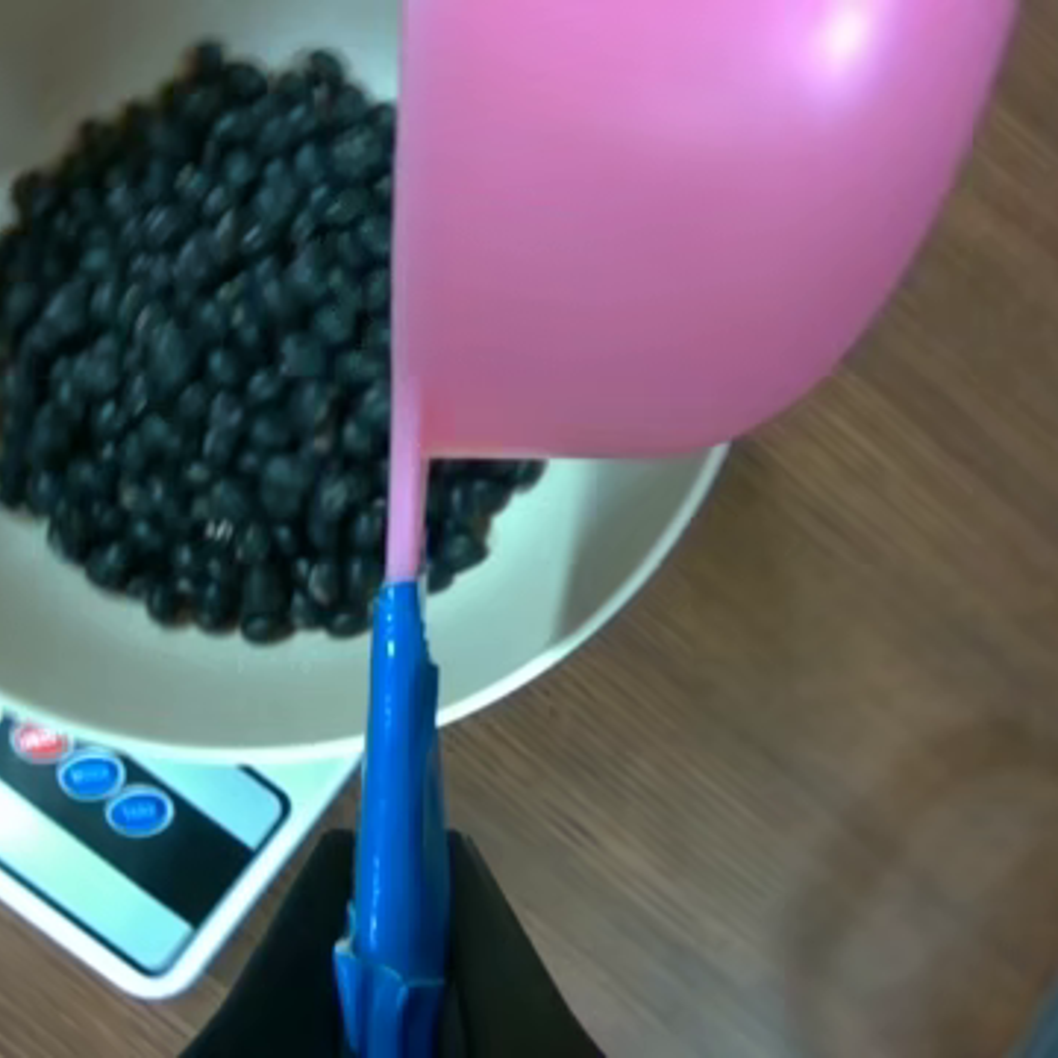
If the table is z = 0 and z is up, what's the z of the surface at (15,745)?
Approx. 2.0 centimeters
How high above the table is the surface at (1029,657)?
Approx. 0.0 centimeters
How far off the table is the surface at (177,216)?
Approx. 5.7 centimeters
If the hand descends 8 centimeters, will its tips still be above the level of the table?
Yes
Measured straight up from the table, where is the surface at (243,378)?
Approx. 6.0 centimeters
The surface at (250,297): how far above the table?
Approx. 6.1 centimeters
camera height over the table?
Approx. 25.1 centimeters
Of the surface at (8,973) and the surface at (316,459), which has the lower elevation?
The surface at (8,973)
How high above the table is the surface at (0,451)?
Approx. 5.1 centimeters
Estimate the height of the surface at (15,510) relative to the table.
Approx. 5.1 centimeters
